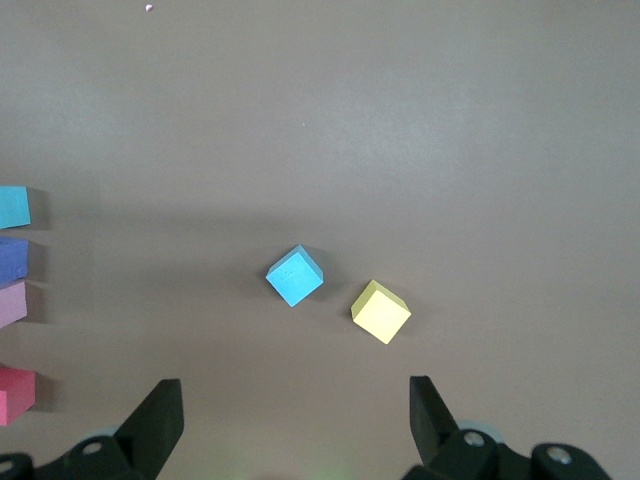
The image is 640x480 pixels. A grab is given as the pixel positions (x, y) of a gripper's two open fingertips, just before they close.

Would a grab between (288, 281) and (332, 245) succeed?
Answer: No

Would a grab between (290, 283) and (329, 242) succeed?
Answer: No

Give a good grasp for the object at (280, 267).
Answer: [[281, 250], [320, 289]]

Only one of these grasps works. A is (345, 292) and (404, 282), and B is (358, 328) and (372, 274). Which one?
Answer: B

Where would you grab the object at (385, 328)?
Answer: [[349, 313], [407, 303]]

